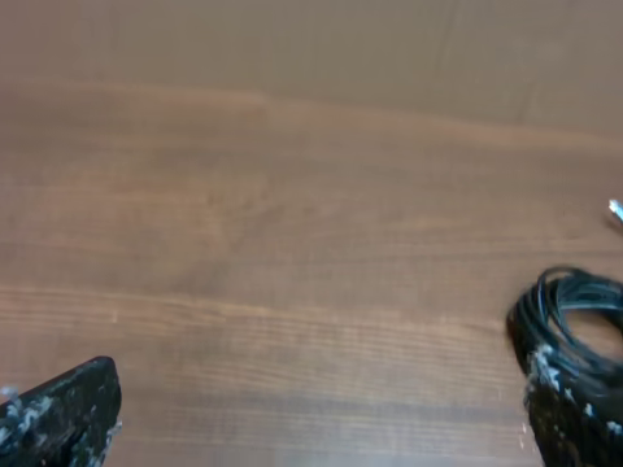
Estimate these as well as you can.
1. is point [125, 280] more distant from the lens than point [175, 135]
True or false?
False.
2. is point [412, 271] more distant from the lens than point [318, 336]
True or false?
True.
3. is the coil at [602, 330] more distant from the lens than point [273, 382]
True or false?
True.
4. is point [251, 203] more distant from the lens than point [142, 97]
True or false?
False.
5. The coil at [602, 330] is how far from point [318, 336]?
Taking depth into account, point [318, 336] and the coil at [602, 330] are 8.8 inches apart.
